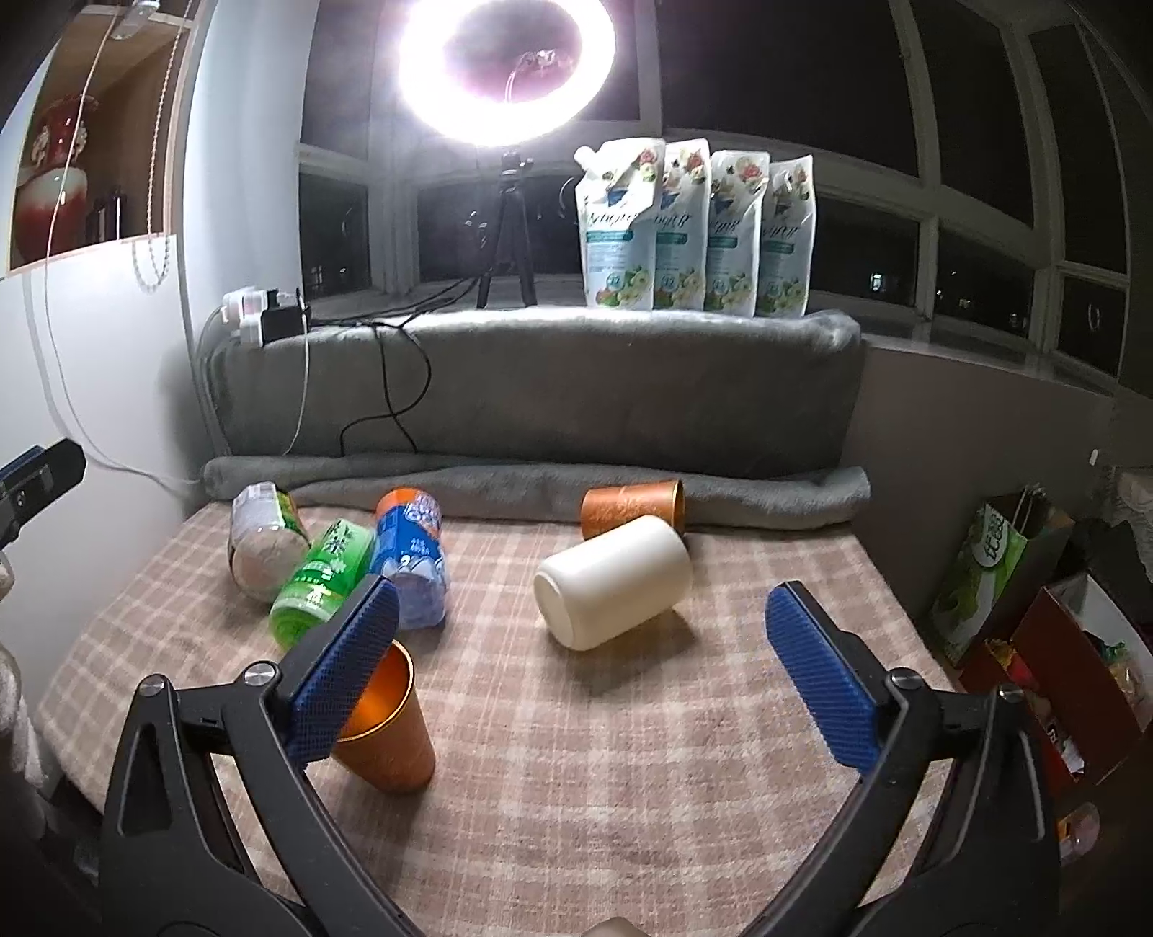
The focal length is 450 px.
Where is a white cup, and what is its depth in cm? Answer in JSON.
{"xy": [594, 590], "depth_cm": 26.8}
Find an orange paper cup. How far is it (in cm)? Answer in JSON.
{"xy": [606, 509], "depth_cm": 37.5}
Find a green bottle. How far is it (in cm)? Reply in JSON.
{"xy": [330, 571], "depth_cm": 28.3}
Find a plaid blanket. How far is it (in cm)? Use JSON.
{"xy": [658, 779], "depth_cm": 19.6}
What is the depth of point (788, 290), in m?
0.48
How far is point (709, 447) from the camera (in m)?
0.45
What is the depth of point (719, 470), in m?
0.46
